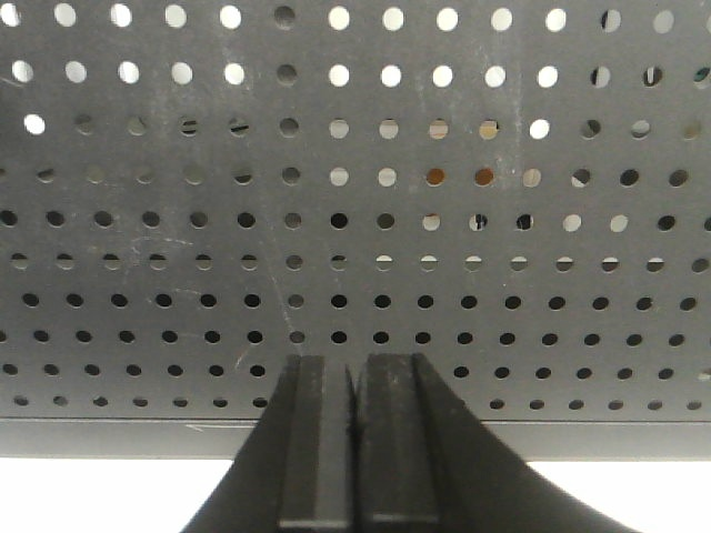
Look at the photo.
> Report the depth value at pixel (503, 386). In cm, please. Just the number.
22
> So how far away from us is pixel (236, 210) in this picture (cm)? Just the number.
19
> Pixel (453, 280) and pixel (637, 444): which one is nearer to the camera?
pixel (453, 280)
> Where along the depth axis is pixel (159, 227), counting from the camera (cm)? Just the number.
19
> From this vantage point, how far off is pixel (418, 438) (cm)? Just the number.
9
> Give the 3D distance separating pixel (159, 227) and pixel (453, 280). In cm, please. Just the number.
10
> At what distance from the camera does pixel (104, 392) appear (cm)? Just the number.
22
